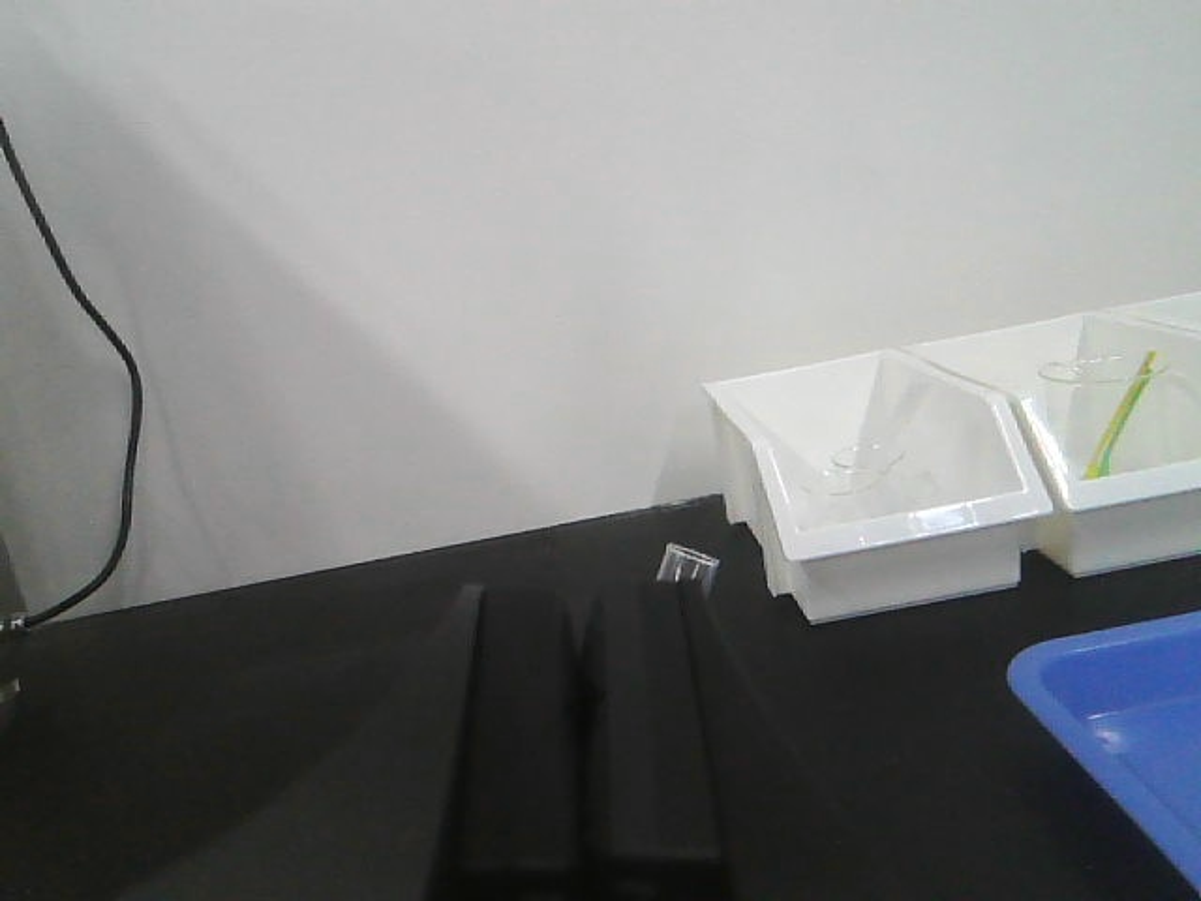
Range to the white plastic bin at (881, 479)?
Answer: 0.692 m
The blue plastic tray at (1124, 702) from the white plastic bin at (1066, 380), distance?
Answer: 0.371 m
